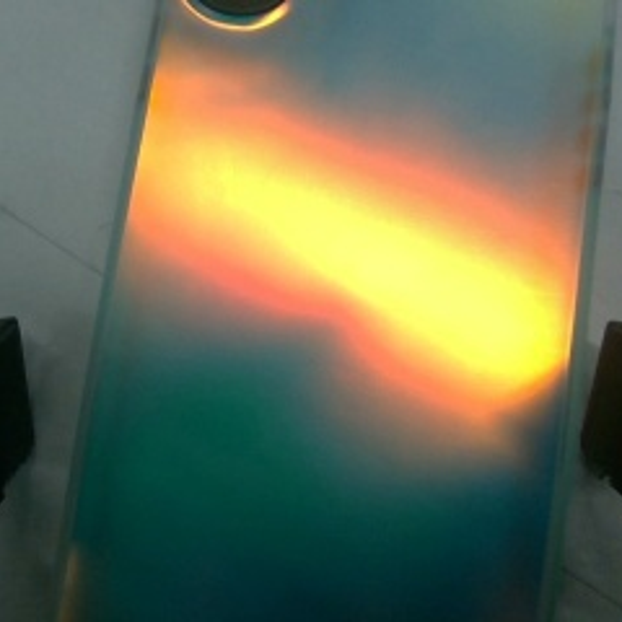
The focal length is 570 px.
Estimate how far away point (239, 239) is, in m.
0.087
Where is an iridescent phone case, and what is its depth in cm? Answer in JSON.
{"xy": [317, 478], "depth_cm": 8.3}
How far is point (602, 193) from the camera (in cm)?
9.9
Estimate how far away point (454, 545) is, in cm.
8.2
